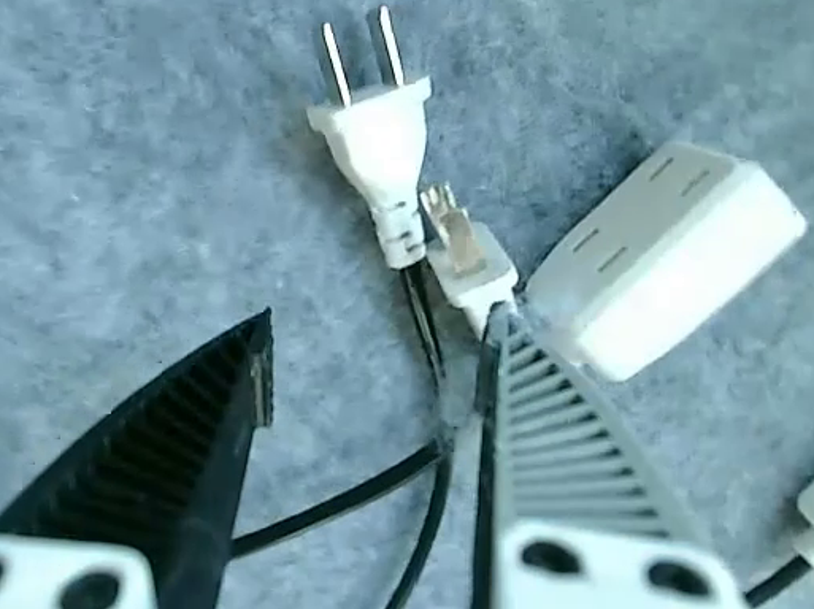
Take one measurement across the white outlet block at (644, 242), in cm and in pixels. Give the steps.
Physical size ≈ 3.3 cm
Edges: (605, 198), (709, 316)
Size in the image = √((709 − 605)² + (316 − 198)²) = 157 px
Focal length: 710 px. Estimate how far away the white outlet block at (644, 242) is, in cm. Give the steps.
Depth = focal length × physical size ÷ size in the image = 710 × 3.3 ÷ 157 = 14.9 cm
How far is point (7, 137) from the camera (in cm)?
14.5
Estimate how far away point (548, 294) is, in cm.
15.6
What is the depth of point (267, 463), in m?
0.170
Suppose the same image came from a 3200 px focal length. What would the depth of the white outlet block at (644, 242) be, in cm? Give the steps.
Depth = focal length × physical size ÷ size in the image = 3200 × 3.3 ÷ 157 = 67.3 cm
